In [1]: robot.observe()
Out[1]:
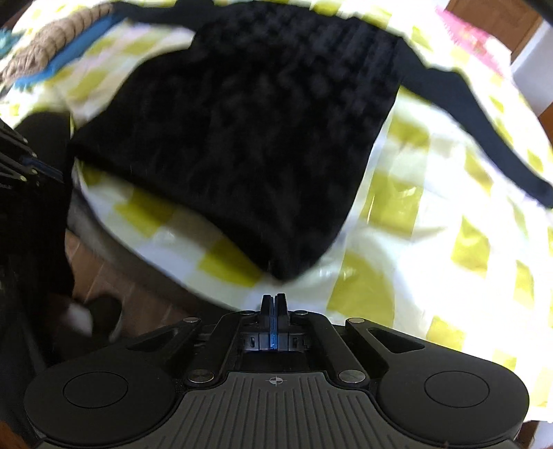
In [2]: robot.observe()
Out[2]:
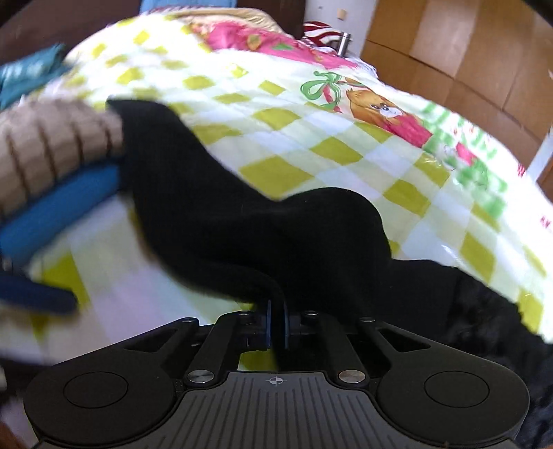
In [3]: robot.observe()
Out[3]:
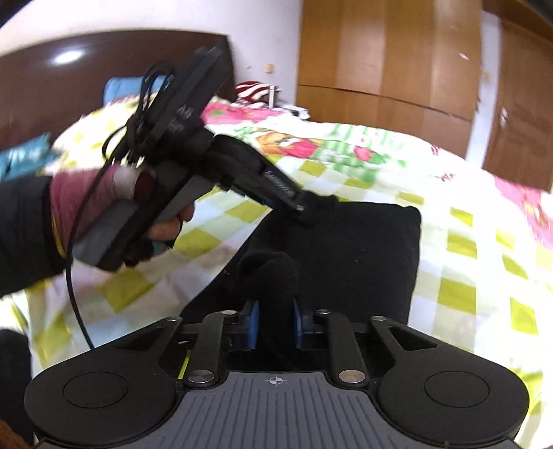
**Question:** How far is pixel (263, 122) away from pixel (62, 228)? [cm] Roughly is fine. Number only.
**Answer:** 106

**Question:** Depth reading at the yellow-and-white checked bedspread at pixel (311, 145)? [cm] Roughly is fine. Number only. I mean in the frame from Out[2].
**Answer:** 31

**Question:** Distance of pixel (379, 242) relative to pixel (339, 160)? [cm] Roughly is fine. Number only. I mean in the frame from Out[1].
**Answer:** 8

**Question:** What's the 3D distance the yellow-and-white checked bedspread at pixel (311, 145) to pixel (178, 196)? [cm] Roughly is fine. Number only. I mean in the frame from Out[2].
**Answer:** 21

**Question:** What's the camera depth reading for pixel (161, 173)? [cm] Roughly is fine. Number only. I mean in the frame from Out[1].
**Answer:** 21

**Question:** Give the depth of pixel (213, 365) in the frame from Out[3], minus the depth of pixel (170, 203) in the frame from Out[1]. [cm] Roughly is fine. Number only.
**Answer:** -16

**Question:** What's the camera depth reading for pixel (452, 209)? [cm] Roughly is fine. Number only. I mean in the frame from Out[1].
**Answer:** 23

